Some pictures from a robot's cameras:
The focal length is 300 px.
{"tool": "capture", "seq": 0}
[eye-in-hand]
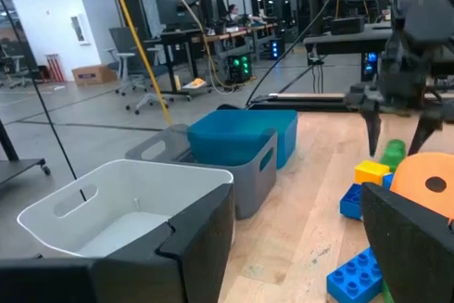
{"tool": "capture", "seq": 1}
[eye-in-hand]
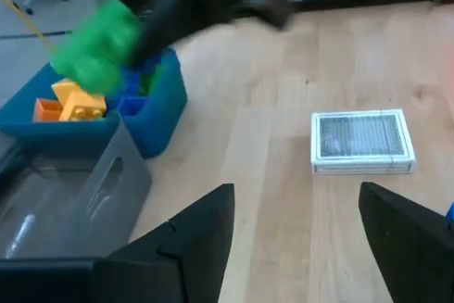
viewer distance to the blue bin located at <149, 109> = 298 millimeters
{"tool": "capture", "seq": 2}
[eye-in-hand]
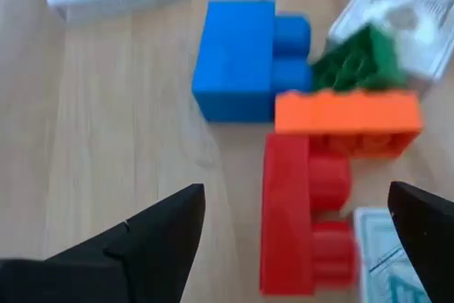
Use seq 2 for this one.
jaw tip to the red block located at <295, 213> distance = 10 millimeters
